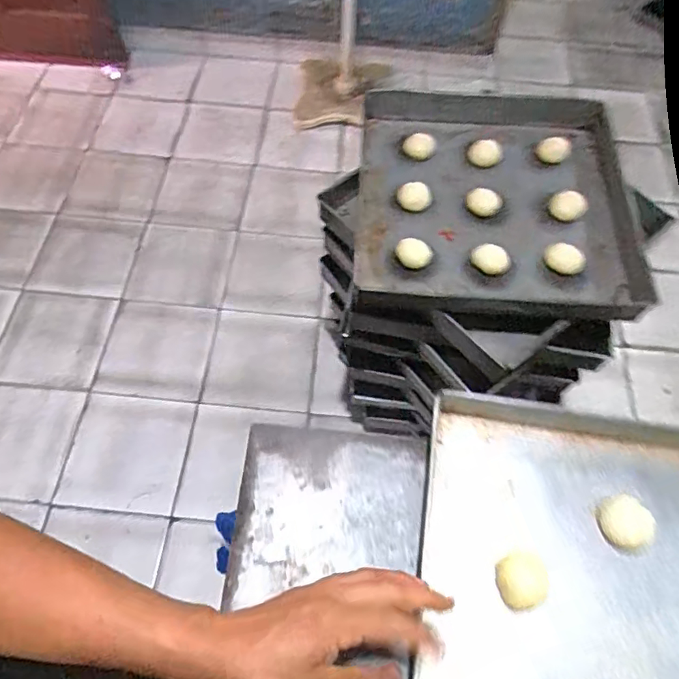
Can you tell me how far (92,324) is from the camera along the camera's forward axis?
5.154 feet

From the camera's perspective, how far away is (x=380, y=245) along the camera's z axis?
0.898 m

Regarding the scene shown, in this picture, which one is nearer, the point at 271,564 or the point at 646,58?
the point at 271,564

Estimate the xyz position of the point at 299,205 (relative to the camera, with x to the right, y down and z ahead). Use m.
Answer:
(-0.133, -0.445, 1.734)

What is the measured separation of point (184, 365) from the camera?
1.464 meters

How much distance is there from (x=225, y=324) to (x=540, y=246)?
0.942m

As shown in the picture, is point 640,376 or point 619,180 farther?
point 640,376

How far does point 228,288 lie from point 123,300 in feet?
0.987

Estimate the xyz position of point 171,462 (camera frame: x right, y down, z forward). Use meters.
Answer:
(-0.431, 0.316, 1.346)

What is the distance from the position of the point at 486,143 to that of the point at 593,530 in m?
0.697

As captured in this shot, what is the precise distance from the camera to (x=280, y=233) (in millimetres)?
1702

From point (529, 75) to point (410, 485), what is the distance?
221.0cm

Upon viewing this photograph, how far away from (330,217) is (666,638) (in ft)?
2.568

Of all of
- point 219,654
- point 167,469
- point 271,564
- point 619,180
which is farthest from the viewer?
point 167,469

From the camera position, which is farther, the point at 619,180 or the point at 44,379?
the point at 44,379

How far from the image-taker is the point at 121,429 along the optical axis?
1387 millimetres

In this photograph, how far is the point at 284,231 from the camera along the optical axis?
1705mm

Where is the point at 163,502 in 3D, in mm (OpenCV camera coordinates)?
(-435, 402, 1294)

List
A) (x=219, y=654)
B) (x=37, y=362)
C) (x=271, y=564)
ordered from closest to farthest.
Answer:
(x=219, y=654), (x=271, y=564), (x=37, y=362)

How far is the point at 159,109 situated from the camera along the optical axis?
193.9 centimetres

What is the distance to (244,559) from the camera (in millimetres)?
560

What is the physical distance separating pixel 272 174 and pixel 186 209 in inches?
12.43

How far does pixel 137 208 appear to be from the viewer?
5.655ft
